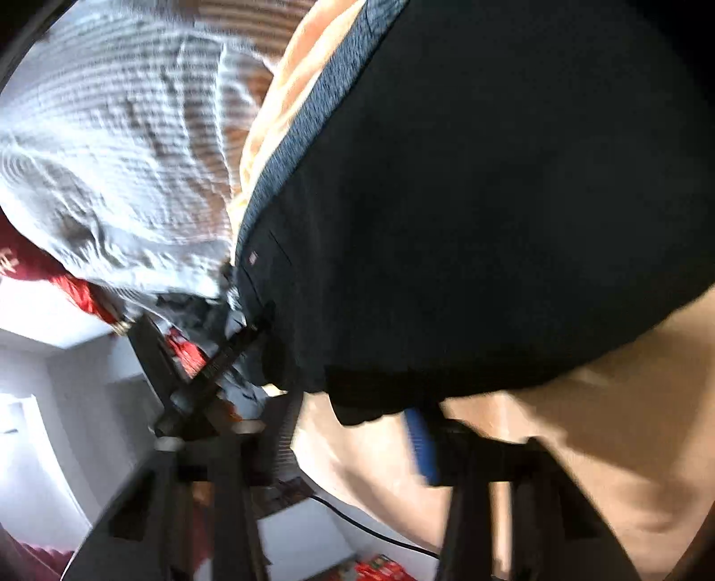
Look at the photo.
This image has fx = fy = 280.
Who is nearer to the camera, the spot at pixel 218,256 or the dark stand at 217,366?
The dark stand at 217,366.
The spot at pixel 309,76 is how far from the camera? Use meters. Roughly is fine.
About 0.16 m.
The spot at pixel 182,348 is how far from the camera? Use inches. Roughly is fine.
About 51 in.
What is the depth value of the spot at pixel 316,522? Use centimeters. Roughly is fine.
About 244 cm.
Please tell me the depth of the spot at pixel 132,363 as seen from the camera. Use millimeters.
About 2211 mm.
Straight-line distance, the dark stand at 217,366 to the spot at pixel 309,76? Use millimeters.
About 308 mm.
